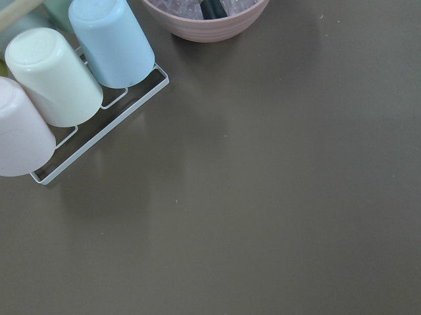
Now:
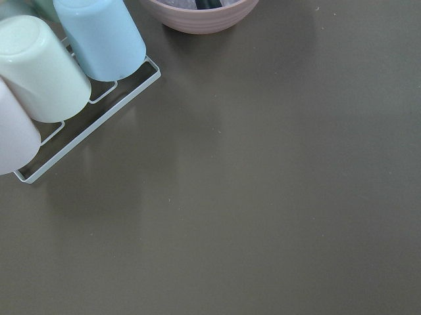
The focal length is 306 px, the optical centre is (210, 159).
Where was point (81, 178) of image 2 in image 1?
[93, 180]
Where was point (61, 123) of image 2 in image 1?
[75, 128]
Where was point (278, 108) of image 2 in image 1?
[282, 113]
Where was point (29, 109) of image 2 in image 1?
[46, 114]
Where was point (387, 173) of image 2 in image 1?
[390, 177]
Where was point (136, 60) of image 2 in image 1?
[145, 68]
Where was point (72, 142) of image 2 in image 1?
[84, 146]
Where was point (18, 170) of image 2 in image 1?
[34, 172]
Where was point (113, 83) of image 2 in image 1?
[124, 90]
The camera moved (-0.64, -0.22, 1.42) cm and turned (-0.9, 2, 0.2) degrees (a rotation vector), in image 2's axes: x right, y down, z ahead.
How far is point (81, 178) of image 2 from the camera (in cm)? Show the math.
Same point in image 1: (93, 180)
Lens distortion: small
Without the rotation = (93, 180) rotated by (0.9, -2, -0.2) degrees = (81, 176)
Parallax in y = 176 - 178 = -2 px, too small to triangulate
Depth by eye ≈ 39.3 cm
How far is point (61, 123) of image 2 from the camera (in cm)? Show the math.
Same point in image 1: (75, 128)
Lens distortion: small
Without the rotation = (75, 128) rotated by (0.9, -2, -0.2) degrees = (62, 123)
Parallax in x = 62 - 61 = 1 px, too small to triangulate
Depth by eye ≈ 40.4 cm
